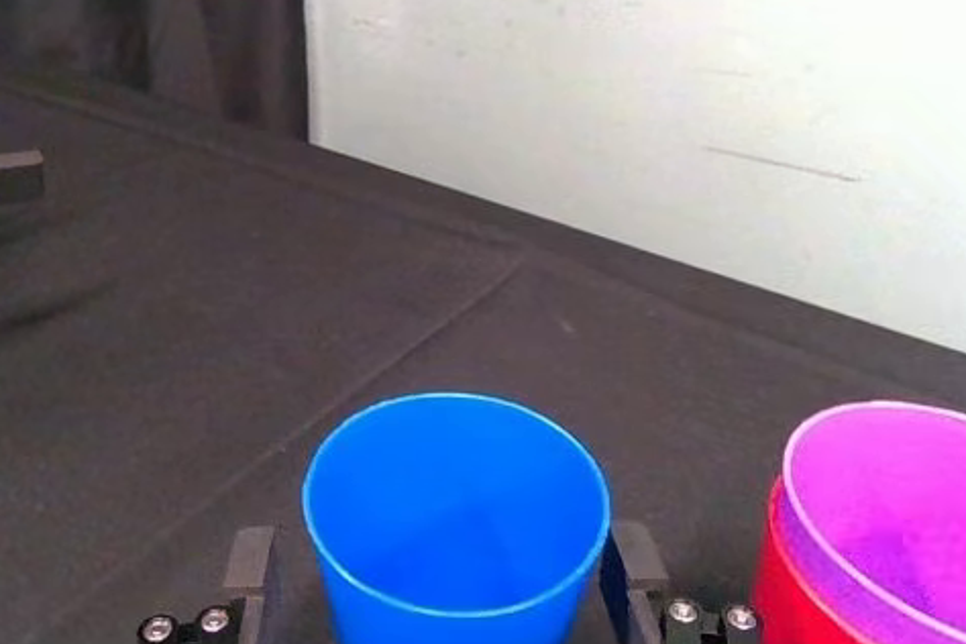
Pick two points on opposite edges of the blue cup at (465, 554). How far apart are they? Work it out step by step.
Real size ≈ 5.8 cm
Edges: (319, 562), (604, 547)
Size in pixels = sqrt((604 - 319)^2 + (562 - 547)^2) = 285 px
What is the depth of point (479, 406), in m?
0.19
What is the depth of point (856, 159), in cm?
60.8
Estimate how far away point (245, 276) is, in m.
0.40
